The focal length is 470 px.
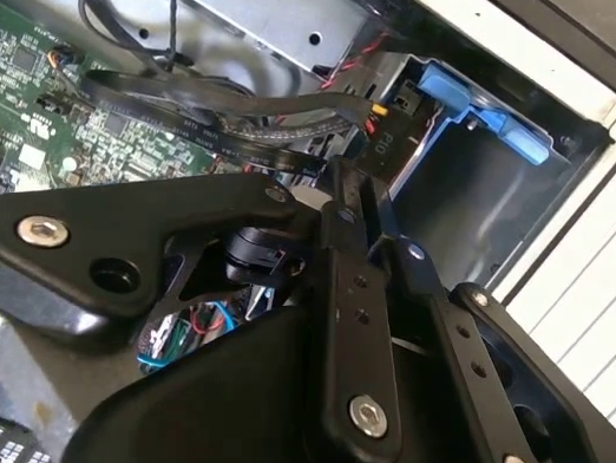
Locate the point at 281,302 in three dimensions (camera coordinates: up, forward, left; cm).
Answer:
(-1.7, 11.3, 0.6)

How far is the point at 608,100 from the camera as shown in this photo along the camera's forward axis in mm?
132

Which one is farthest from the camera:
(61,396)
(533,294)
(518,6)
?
(533,294)

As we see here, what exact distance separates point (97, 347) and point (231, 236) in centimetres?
4.1

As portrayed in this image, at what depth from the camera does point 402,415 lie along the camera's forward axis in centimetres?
7.8

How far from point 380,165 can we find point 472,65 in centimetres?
4.4

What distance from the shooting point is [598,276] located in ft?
1.11

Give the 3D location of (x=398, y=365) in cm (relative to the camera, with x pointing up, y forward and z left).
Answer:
(-2.5, 8.8, -1.7)

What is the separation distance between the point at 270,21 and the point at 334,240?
0.404ft

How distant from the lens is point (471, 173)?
0.23 m

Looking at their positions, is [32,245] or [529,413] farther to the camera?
[529,413]

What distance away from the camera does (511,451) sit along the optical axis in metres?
0.07

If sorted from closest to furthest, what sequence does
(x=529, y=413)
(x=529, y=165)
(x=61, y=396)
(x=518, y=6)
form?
(x=61, y=396)
(x=529, y=413)
(x=518, y=6)
(x=529, y=165)

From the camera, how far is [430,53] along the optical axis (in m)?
0.15

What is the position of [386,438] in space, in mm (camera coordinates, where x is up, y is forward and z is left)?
(-28, 65, -11)

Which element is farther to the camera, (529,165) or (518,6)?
(529,165)

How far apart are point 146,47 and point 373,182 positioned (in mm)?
196

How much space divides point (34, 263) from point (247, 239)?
0.152 feet

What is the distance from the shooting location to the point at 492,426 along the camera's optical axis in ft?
0.24

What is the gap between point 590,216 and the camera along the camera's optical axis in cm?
32.0

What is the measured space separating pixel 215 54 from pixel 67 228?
23.2 cm

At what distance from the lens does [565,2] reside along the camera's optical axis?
0.396 ft

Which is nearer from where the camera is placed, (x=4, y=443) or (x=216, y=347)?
(x=216, y=347)
